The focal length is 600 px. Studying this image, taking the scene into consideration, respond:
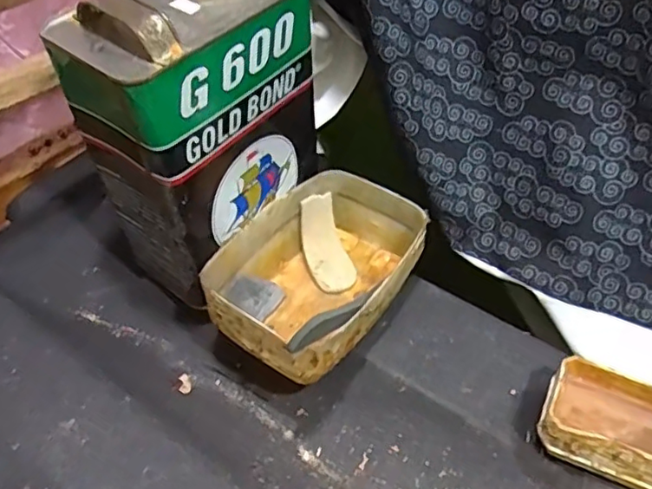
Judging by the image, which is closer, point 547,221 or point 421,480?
point 421,480

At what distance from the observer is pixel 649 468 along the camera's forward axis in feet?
1.28

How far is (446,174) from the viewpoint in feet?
1.93

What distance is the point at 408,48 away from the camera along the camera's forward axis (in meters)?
0.54

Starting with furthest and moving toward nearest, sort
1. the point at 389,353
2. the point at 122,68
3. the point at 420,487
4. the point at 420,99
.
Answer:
the point at 420,99, the point at 389,353, the point at 420,487, the point at 122,68

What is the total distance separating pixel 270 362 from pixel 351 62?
370 mm

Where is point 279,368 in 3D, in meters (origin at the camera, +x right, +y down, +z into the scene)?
(-0.034, 0.092, 0.444)

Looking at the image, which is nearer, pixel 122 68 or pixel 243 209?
pixel 122 68

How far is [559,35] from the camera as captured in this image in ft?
1.65

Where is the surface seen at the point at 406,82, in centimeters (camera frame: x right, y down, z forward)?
(7.2, -14.6, 54.5)

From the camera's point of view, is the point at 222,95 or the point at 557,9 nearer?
the point at 222,95

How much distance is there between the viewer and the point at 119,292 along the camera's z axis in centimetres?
57.5

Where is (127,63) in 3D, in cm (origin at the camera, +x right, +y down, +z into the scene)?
(-12.2, -11.1, 37.0)

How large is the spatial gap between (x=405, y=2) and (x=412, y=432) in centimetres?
36.5

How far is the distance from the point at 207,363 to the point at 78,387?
10.8 centimetres

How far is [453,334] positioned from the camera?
508 millimetres

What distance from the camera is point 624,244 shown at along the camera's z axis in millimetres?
544

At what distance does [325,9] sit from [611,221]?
35.2 centimetres

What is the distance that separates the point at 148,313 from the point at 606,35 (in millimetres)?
462

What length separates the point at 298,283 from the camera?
0.54 meters

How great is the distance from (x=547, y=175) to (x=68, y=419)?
0.45 meters

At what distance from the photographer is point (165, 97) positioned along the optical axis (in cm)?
37.1

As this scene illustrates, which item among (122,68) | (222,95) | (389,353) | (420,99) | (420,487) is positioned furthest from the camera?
(420,99)
